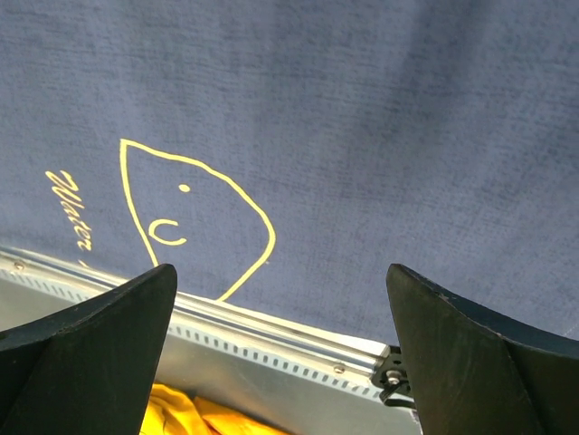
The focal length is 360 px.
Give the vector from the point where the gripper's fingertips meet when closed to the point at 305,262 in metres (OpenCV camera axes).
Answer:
(0.015, 0.009, 0.103)

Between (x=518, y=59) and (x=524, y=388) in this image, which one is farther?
(x=518, y=59)

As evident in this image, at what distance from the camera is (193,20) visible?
16.0 centimetres

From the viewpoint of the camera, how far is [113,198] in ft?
0.87

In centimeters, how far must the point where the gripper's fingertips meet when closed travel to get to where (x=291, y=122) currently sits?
7.7

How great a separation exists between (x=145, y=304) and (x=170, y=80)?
0.12m

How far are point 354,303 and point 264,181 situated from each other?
0.397 ft

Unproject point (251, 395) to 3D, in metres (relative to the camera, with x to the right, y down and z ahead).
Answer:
(-0.049, 0.225, 0.454)

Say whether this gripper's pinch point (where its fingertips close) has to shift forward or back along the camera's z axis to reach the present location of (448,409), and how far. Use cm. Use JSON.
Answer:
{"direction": "back", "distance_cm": 5.5}

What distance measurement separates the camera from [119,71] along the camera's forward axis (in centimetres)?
18.7

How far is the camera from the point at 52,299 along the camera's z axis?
429mm

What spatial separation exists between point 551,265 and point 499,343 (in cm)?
16.6

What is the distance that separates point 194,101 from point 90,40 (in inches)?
2.36

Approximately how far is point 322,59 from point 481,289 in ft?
0.56

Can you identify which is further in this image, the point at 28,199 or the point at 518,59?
the point at 28,199

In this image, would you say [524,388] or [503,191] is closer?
[524,388]

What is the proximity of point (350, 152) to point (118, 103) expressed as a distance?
136mm

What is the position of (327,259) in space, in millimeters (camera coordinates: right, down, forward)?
(26, 27, 244)

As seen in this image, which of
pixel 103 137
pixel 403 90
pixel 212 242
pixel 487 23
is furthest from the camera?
pixel 212 242

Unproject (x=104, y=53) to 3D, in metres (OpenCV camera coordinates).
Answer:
(-0.096, -0.087, 0.183)

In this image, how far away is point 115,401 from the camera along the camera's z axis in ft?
0.32

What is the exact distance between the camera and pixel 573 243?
0.19 m

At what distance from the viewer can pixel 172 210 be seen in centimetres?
25.4

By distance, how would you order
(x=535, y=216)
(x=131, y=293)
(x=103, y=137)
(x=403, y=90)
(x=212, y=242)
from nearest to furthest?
(x=131, y=293) → (x=403, y=90) → (x=535, y=216) → (x=103, y=137) → (x=212, y=242)

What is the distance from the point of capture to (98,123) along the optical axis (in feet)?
0.71

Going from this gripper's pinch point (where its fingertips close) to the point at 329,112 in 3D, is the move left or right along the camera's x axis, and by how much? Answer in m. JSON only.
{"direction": "right", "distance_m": 0.023}

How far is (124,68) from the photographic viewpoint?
186 mm
